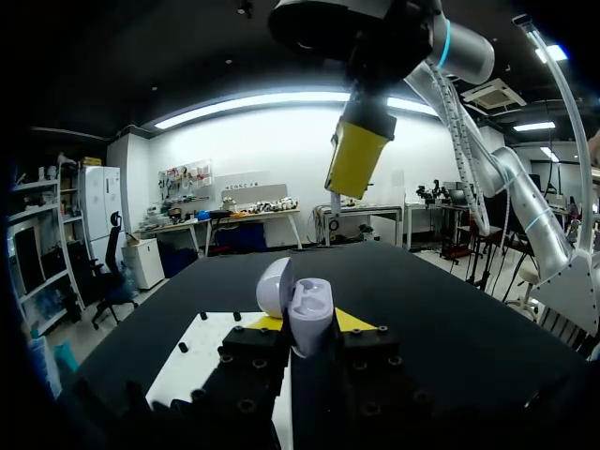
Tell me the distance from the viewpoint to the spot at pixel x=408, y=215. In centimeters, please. about 274 centimetres
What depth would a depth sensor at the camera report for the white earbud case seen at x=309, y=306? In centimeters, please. about 10 centimetres
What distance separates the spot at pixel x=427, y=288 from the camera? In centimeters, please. about 33 centimetres
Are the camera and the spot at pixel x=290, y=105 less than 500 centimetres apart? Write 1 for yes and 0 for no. 1
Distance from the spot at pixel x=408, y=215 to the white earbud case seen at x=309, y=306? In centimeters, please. about 302 centimetres
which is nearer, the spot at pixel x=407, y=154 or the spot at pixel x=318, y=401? the spot at pixel x=318, y=401
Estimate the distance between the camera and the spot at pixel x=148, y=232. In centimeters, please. about 225 centimetres
